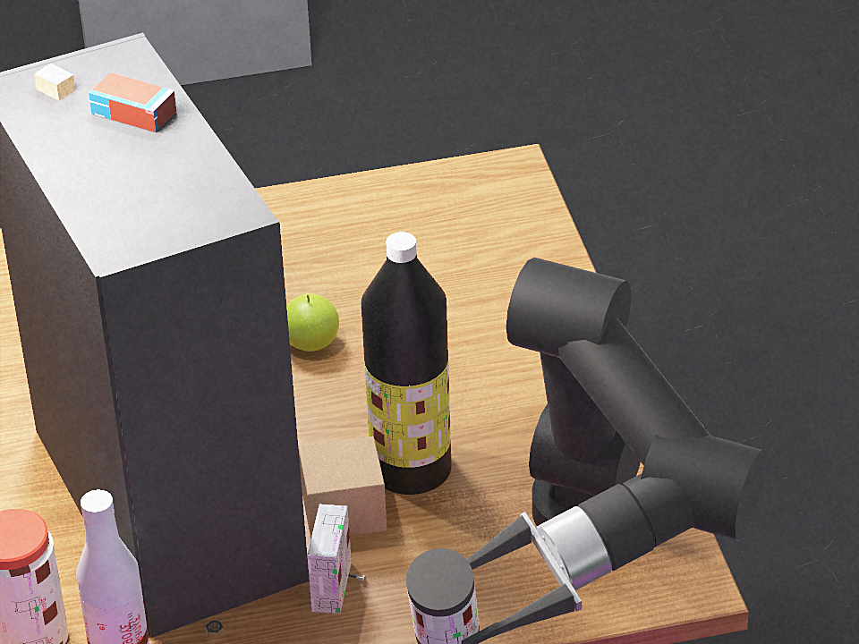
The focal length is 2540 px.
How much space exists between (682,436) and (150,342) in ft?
1.640

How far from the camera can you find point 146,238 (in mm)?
2310

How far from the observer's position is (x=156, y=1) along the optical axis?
176.17 inches

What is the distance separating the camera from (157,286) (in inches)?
90.68

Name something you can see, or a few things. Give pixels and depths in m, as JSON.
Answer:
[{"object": "block", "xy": [55, 81], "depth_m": 2.474}, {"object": "bottle", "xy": [108, 579], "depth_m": 2.424}]

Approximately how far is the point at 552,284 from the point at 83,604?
0.549 meters

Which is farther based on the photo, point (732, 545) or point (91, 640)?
point (732, 545)

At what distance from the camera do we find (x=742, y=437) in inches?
151.24

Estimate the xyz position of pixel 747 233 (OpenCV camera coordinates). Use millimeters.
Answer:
(530, -148, 4226)

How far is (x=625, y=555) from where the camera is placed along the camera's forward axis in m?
2.329

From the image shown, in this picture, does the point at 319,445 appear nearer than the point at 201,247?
No

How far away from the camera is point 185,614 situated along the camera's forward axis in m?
2.572

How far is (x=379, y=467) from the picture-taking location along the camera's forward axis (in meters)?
2.654

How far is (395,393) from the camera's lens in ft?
8.619

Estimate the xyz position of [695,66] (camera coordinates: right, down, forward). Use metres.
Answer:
(0.483, -0.464, 4.604)

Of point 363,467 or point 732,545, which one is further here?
point 732,545

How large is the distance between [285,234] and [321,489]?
527mm

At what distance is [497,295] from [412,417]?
0.364 meters
